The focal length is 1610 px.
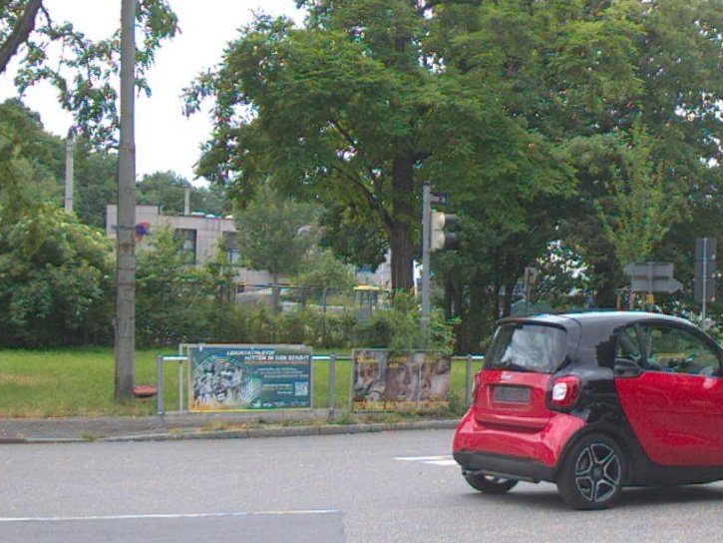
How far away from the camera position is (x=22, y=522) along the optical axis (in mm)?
11686

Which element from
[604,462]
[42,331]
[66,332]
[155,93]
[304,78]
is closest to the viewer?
[604,462]

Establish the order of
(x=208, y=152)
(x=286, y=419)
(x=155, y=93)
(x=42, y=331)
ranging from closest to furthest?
(x=286, y=419)
(x=155, y=93)
(x=208, y=152)
(x=42, y=331)

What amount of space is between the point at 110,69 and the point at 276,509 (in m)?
17.7

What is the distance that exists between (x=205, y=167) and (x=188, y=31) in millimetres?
4852

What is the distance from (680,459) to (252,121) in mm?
19244

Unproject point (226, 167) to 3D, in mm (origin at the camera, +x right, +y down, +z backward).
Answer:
(-2589, -1915, -31534)

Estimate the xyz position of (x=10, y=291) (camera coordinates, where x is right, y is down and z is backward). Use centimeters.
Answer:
(-914, 53, -4297)

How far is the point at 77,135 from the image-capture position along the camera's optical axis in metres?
29.4

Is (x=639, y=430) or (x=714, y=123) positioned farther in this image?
(x=714, y=123)

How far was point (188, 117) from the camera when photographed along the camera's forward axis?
2929 cm

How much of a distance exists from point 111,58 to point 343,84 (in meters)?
4.17

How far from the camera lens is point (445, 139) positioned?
31580 millimetres

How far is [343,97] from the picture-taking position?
2894 cm

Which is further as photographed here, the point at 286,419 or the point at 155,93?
the point at 155,93

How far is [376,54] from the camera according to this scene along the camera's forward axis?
29679 mm

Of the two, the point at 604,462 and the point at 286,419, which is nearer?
the point at 604,462

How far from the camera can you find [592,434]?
1254cm

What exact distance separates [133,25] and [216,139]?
5737 mm

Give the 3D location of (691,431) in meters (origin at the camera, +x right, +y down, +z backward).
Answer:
(2.68, 1.23, -12.90)

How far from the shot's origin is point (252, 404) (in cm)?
2336

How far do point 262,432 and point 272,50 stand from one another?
8.49 metres

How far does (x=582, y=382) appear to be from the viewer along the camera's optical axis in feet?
40.6
